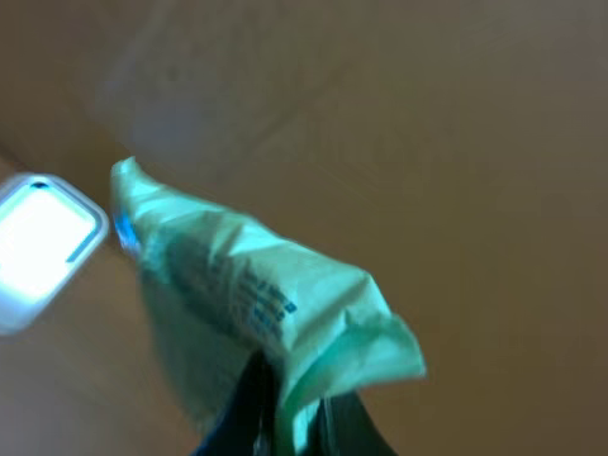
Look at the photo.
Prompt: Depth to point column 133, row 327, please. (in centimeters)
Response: 47.1

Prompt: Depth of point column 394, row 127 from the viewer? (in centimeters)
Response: 37.1

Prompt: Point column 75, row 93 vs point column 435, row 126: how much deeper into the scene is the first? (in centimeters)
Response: 6.2

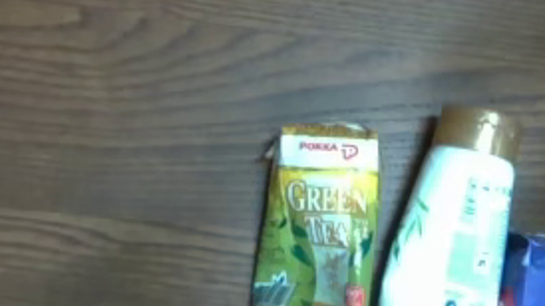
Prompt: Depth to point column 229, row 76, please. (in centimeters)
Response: 39.5

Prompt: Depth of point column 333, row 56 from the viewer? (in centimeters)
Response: 39.9

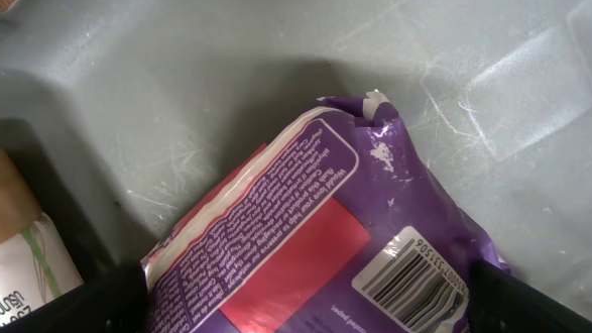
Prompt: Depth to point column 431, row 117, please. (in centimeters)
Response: 11.3

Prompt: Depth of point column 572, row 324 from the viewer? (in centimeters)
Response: 6.0

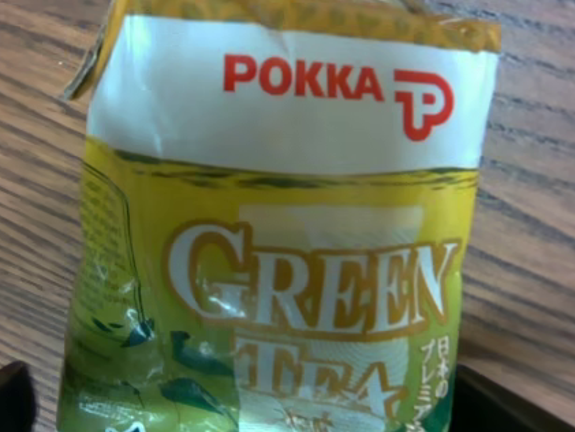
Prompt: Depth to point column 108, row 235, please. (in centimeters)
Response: 6.6

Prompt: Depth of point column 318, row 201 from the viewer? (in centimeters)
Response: 6.3

